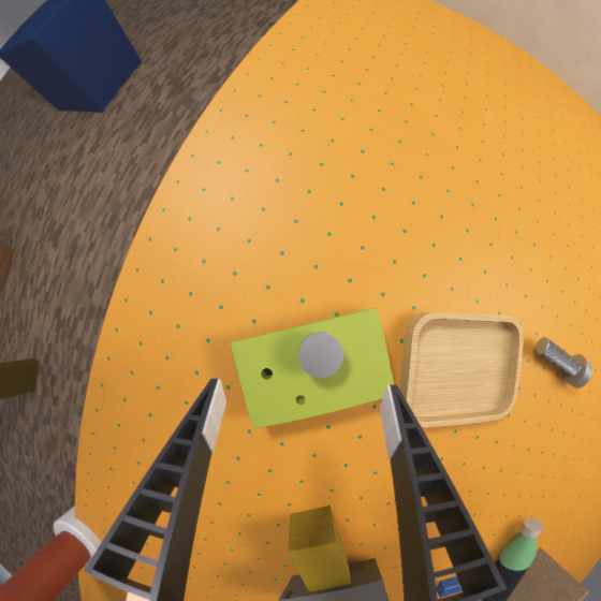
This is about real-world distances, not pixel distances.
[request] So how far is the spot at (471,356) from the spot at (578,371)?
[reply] 16.4 cm.
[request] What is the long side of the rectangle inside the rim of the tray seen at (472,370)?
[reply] 11.9 cm.
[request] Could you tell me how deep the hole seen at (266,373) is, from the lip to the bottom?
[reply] 1.7 cm.
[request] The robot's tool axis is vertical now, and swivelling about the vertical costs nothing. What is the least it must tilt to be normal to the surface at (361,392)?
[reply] 0°.
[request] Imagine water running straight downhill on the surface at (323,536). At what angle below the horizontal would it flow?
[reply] 90°.
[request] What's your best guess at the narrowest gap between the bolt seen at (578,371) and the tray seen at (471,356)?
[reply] 2.9 cm.
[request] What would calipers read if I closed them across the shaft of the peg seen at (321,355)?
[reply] 3.1 cm.
